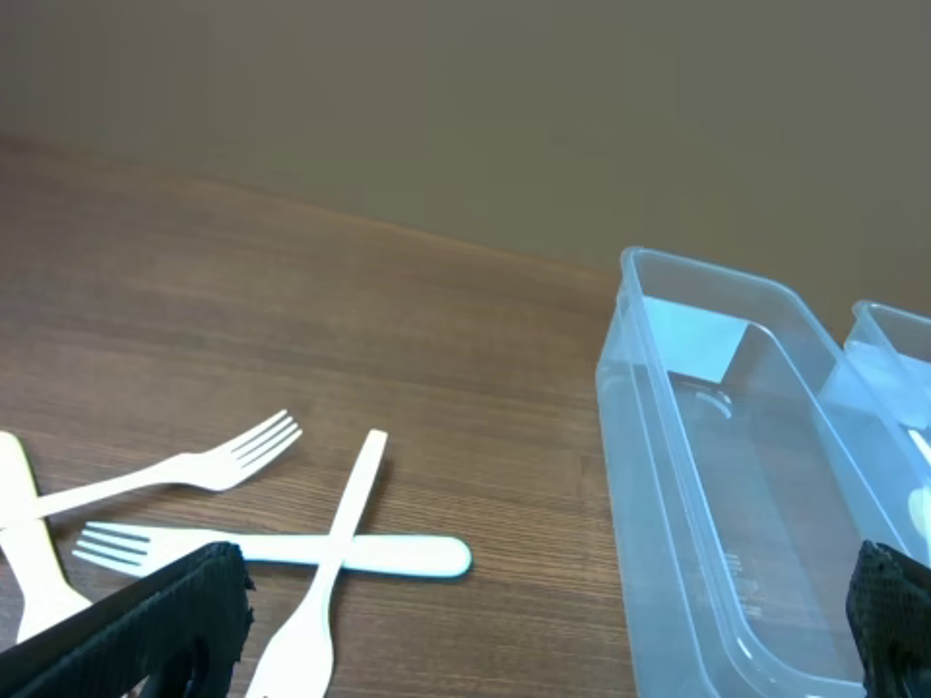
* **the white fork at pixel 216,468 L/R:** Left.
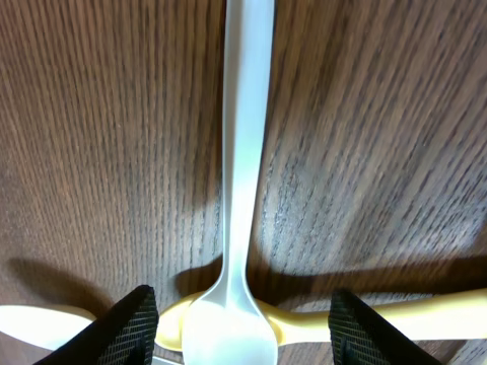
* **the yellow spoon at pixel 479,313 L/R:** Right.
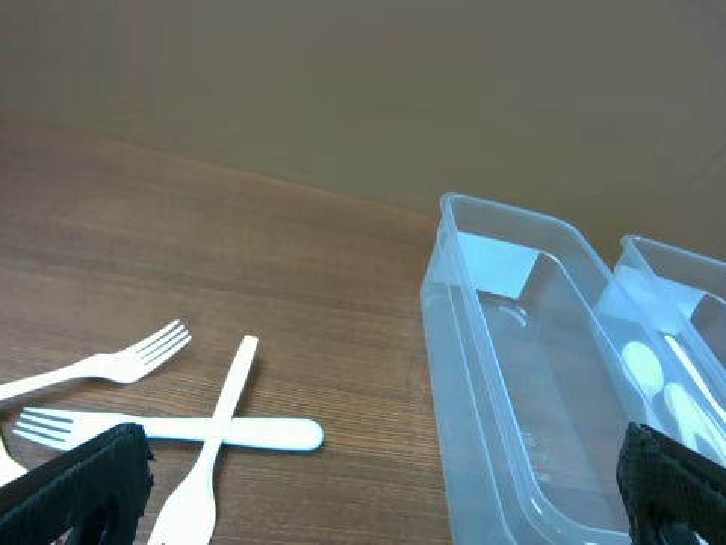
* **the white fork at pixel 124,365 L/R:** Left.
